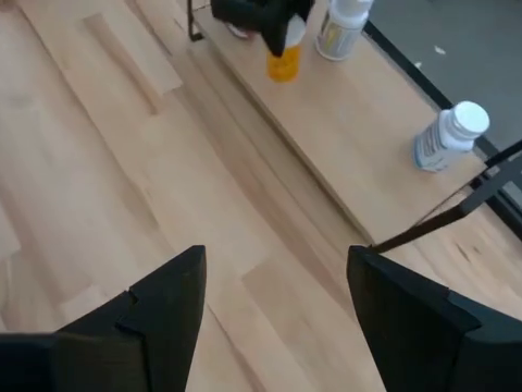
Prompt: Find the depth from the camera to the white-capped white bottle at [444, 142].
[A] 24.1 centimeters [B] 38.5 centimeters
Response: B

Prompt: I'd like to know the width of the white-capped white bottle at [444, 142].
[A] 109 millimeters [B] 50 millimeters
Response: B

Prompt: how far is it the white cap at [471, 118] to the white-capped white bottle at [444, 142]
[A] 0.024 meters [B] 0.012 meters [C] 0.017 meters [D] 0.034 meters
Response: D

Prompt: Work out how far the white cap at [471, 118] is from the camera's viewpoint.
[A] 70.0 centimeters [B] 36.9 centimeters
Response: B

